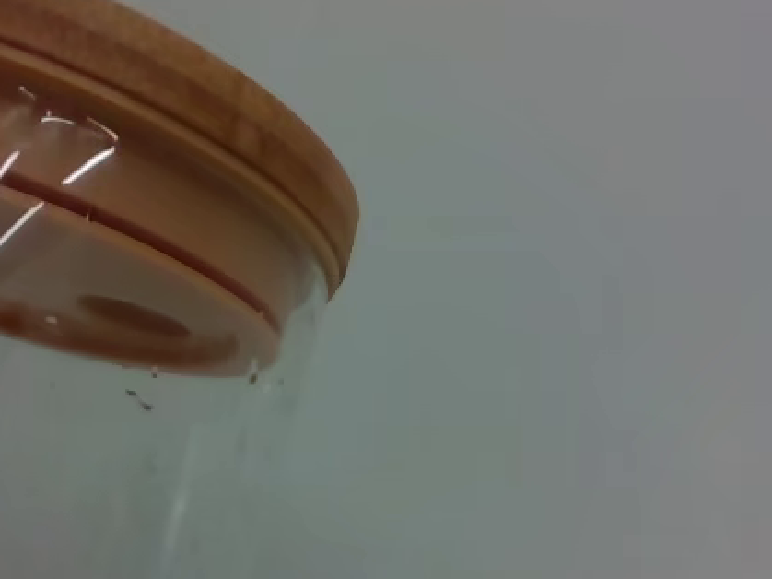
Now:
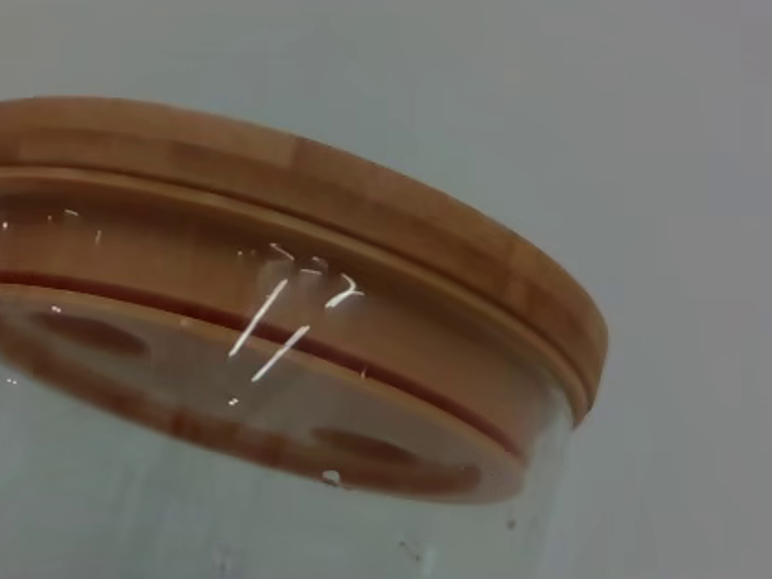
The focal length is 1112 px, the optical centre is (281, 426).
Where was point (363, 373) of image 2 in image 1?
[88, 217]
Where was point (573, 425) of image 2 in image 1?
[329, 294]
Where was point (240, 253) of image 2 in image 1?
out of view
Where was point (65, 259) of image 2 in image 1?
out of view
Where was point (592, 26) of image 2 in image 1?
out of view
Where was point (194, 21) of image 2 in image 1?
out of view
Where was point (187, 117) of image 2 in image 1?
out of view
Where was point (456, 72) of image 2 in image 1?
out of view
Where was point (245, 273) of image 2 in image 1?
out of view
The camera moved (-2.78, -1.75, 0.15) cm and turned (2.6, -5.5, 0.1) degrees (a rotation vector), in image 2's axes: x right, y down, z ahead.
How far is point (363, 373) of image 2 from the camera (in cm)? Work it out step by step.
Match in image 1: (88, 217)
Lens distortion: small
Corrected for the turn = (88, 217) rotated by (-2.6, 5.5, -0.1) degrees = (197, 271)
Shift in x = 197 - 363 = -166 px
Pixels from centre = 197 - 281 = -84 px
Depth = (focal length · move right - pixels from centre · move ahead) / shift = (1112 · (-2.78) - (-84) · 0.15) / (-166) = (-3091.36 - (-12.6)) / (-166) = -3078.76 / (-166) = 18.5 cm
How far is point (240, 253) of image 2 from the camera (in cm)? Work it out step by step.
Match in image 1: out of view, so can't triangulate
Depth ≈ 18.3 cm
